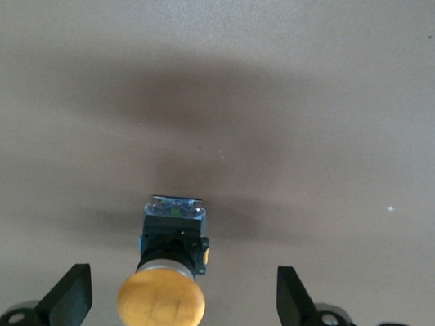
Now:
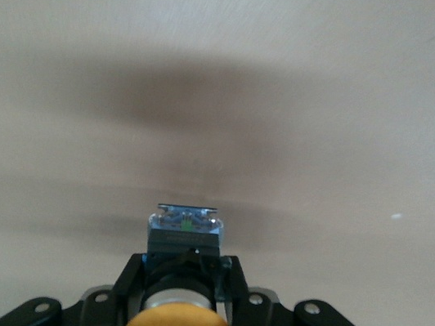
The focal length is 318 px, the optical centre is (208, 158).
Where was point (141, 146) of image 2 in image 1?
[140, 141]
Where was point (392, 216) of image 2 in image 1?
[386, 209]
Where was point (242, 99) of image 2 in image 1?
[238, 95]
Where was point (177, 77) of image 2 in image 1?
[175, 74]
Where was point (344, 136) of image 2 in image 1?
[337, 130]
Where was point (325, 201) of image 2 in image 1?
[320, 194]
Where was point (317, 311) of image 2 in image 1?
on the gripper
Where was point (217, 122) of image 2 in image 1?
[215, 118]
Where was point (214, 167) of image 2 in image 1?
[212, 161]
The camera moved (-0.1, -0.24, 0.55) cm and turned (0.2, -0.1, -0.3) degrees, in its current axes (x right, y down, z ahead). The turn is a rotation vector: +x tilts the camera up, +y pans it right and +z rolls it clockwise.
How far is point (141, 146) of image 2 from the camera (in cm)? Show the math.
Match in image 1: (140, 141)
Lens distortion: small
Corrected for the turn = (140, 141) rotated by (-0.2, 0.1, 0.3) degrees = (141, 142)
Shift in y = 142 - 146 = -4 px, too small to triangulate
Depth by eye ≈ 16.6 cm
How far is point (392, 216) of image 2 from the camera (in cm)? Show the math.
Match in image 1: (386, 209)
Lens distortion: small
Corrected for the turn = (386, 209) rotated by (-0.2, 0.1, 0.3) degrees = (387, 211)
Shift in x = 387 - 392 = -5 px, too small to triangulate
Depth by eye ≈ 18.5 cm
